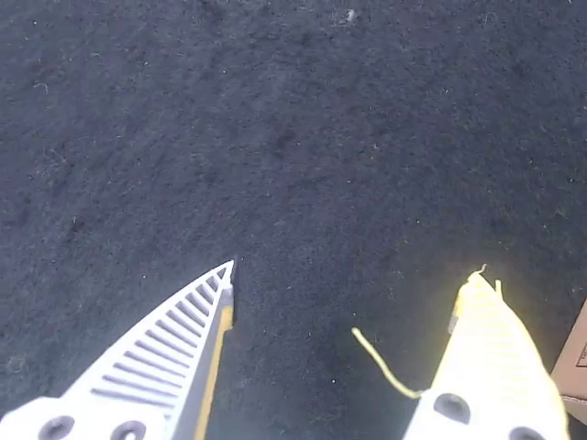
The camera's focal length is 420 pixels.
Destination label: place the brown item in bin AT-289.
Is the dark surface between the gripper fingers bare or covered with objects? Bare, apart from bits of lint
Could you tell me how far apart the spot at (x=276, y=110) and pixel (x=354, y=55) really are? In meters, please. Return JSON. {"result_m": 0.058}
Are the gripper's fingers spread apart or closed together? Open, spread apart
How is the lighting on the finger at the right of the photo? Very bright and overexposed
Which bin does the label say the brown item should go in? The label says it should go in bin AT-289.
Give me the range from the camera to the spot at (x=276, y=110). In meters, please. Return JSON. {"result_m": 0.231}
Distance from pixel (x=184, y=368) to pixel (x=472, y=98)? In meters, please. Return JSON. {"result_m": 0.223}
Could you check which is nearer to the camera, pixel (x=472, y=98) or pixel (x=579, y=381)? Return JSON. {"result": "pixel (x=579, y=381)"}
